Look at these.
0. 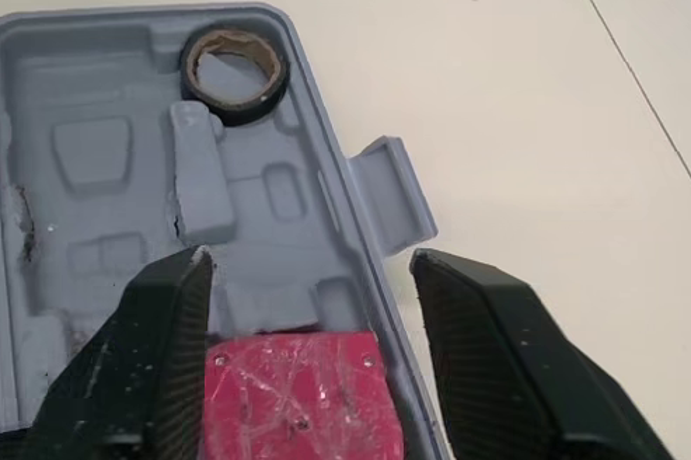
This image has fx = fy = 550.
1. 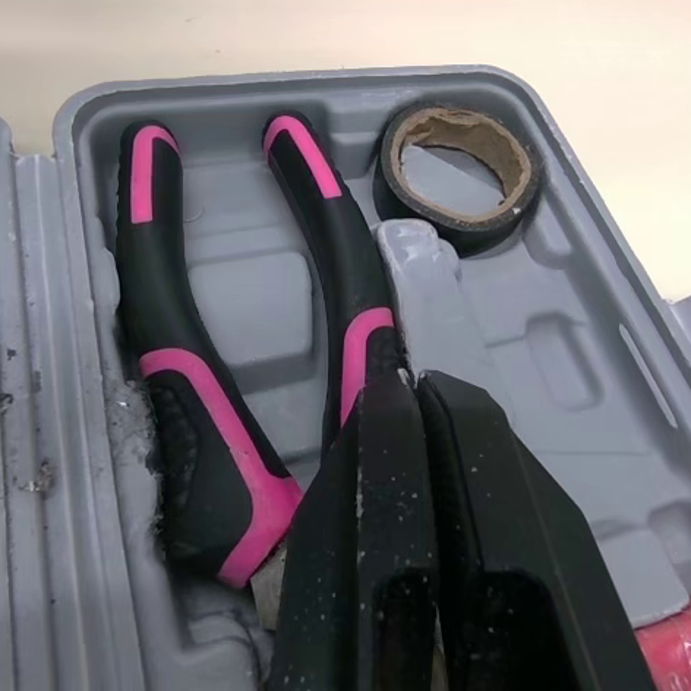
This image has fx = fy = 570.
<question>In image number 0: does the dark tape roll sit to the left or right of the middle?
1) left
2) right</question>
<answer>1</answer>
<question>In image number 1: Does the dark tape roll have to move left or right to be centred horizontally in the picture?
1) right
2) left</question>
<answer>2</answer>
